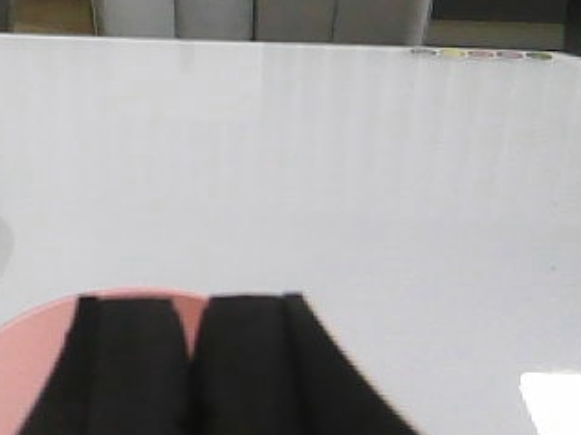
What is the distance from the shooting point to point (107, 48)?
2.818 ft

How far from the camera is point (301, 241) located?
1.824ft

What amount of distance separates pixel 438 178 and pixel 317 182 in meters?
0.086

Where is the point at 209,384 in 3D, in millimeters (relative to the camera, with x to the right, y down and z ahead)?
(-9, 18, 100)

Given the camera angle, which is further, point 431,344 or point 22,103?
point 22,103

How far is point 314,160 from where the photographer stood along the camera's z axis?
66.0cm

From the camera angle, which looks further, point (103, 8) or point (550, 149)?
point (103, 8)

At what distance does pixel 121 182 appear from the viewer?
1.989 ft

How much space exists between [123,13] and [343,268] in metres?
0.803

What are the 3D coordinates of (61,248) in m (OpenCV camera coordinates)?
(-0.134, 0.019, 0.523)

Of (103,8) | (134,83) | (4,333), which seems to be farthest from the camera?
(103,8)

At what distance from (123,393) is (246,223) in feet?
1.553

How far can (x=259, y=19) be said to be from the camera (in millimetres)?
1345

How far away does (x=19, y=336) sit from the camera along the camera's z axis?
35.6 centimetres

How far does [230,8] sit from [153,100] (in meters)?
0.622

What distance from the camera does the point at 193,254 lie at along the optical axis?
0.532 metres

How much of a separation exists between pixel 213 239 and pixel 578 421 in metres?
0.220

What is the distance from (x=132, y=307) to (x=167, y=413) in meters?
0.024

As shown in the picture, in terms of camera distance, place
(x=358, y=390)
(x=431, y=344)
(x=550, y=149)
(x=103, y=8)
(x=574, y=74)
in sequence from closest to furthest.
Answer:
(x=358, y=390) → (x=431, y=344) → (x=550, y=149) → (x=574, y=74) → (x=103, y=8)

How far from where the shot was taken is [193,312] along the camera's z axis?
1.260 ft

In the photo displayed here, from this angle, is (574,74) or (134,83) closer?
(134,83)

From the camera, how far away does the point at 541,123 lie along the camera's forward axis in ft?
2.482

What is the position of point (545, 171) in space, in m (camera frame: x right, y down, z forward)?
(0.179, -0.034, 0.672)
